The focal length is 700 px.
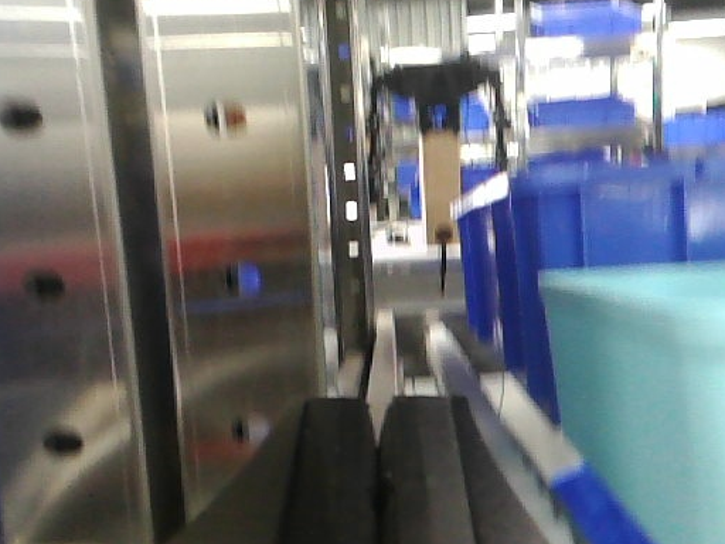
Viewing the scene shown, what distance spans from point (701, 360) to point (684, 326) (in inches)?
0.54

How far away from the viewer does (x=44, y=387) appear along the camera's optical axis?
0.720 feet

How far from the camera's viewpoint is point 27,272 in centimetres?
21.5

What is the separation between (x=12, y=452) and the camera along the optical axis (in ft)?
0.722

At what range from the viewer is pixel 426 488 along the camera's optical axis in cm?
8.8

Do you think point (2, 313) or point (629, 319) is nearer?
point (2, 313)

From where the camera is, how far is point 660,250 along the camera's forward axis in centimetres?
46.1

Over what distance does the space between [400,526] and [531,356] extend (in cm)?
46.1

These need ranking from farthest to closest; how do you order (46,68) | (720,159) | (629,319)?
1. (720,159)
2. (629,319)
3. (46,68)

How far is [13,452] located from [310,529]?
0.567ft

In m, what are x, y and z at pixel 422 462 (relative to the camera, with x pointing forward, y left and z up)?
(0.093, -0.008, -0.025)

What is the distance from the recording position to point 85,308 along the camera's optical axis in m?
0.219

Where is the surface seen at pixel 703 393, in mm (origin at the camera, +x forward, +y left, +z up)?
(249, -120, -42)

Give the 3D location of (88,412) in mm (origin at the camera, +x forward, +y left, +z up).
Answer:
(225, 87, -45)

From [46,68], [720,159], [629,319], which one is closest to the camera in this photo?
[46,68]

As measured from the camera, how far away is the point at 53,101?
20.9 cm

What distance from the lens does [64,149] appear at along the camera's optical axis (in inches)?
8.24

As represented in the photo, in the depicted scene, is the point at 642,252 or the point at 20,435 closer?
the point at 20,435

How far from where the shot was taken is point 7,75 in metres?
0.208

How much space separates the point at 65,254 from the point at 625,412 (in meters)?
0.252

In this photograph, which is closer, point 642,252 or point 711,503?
point 711,503

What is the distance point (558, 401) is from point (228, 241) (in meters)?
0.305

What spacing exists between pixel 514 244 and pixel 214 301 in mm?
321
